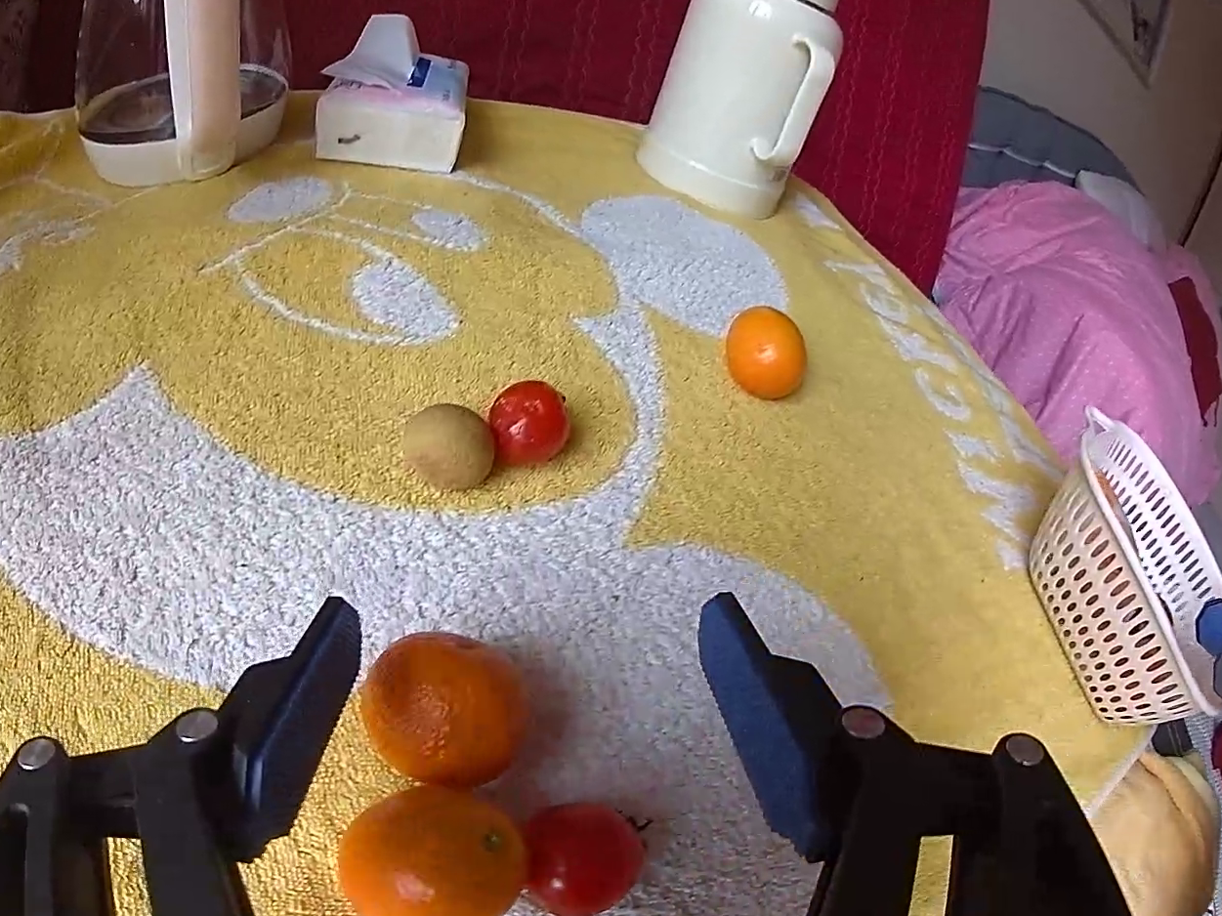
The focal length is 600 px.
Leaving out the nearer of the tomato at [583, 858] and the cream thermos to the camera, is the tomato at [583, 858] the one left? no
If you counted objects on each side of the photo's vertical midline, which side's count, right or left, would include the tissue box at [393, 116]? left
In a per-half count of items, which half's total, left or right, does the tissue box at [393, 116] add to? left
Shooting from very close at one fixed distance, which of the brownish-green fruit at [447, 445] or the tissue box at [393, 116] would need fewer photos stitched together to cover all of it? the brownish-green fruit
